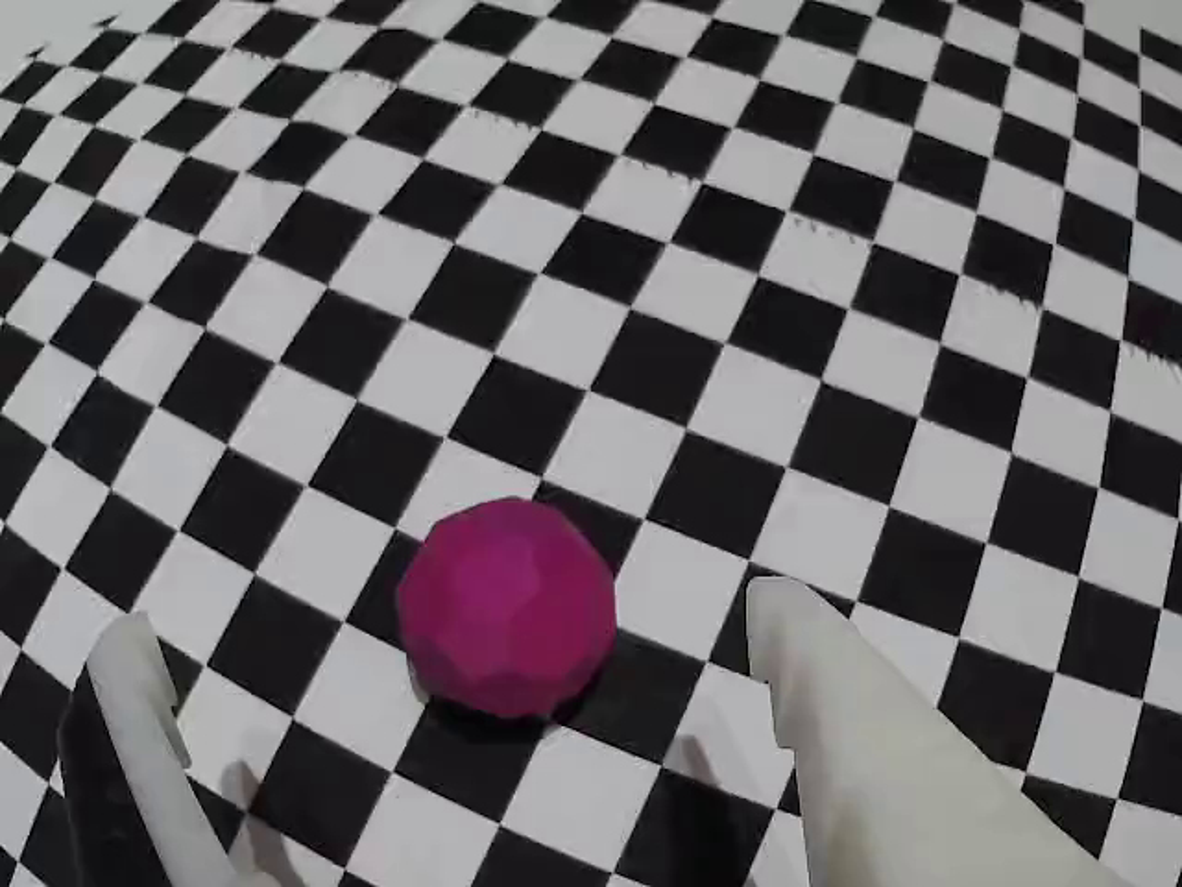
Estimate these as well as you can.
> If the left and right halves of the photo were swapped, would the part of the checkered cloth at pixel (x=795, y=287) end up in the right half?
no
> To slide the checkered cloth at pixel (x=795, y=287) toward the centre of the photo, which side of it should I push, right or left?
right
